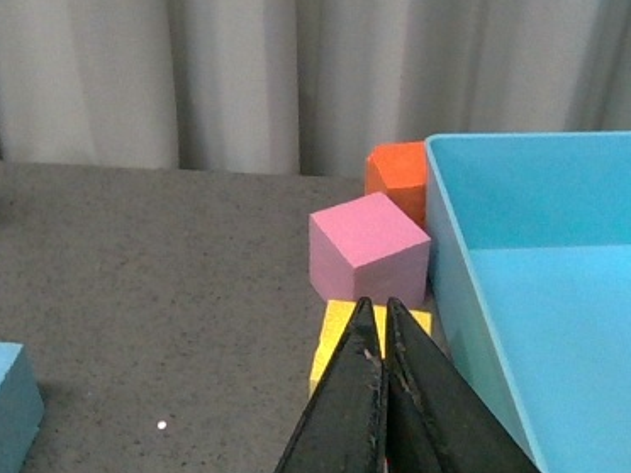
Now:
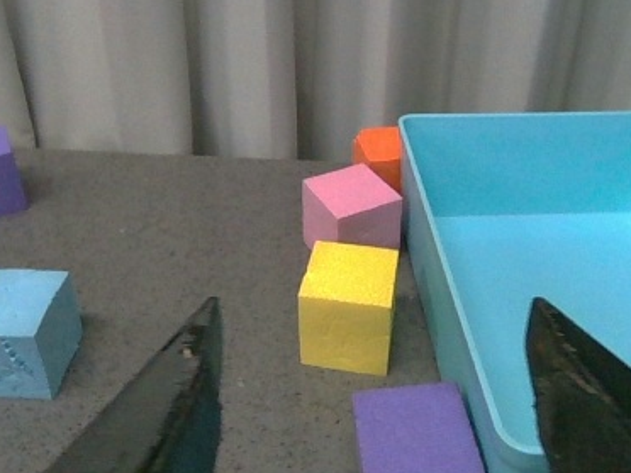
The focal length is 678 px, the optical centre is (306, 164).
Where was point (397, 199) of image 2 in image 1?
[424, 239]
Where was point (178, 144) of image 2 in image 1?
[163, 157]
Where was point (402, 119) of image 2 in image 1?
[429, 140]
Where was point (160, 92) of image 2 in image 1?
[140, 98]
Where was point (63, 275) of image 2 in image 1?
[16, 348]
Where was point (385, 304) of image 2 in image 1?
hidden
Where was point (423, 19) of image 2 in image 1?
[446, 13]
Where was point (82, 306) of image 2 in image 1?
[45, 372]
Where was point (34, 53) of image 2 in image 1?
out of view
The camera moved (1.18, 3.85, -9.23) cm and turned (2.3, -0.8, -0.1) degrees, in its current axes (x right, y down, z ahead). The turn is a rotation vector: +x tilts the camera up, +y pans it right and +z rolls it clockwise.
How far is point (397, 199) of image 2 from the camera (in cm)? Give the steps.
In image 1: (424, 239)
Lens distortion: small
With the camera's turn undone = (424, 239) rotated by (-2.3, 0.8, 0.1) degrees = (434, 267)
Disparity in y = 267 - 199 = 68 px
Pixels from centre = 267 - 164 = 103 px
Depth = (focal length × move down - pixels from centre × move ahead) / disparity = (678 × 3.85 - 103 × (-9.23)) / 68 = (2610.3 - (-950.69)) / 68 = 3560.99 / 68 = 52.4 cm
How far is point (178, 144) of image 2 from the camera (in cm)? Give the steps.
In image 1: (163, 157)
Lens distortion: small
With the camera's turn undone = (163, 157) rotated by (-2.3, 0.8, 0.1) degrees = (173, 184)
Disparity in y = 184 - 144 = 40 px
Pixels from centre = 184 - 164 = 20 px
Depth = (focal length × move down - pixels from centre × move ahead) / disparity = (678 × 3.85 - 20 × (-9.23)) / 40 = (2610.3 - (-184.6)) / 40 = 2794.9 / 40 = 69.9 cm
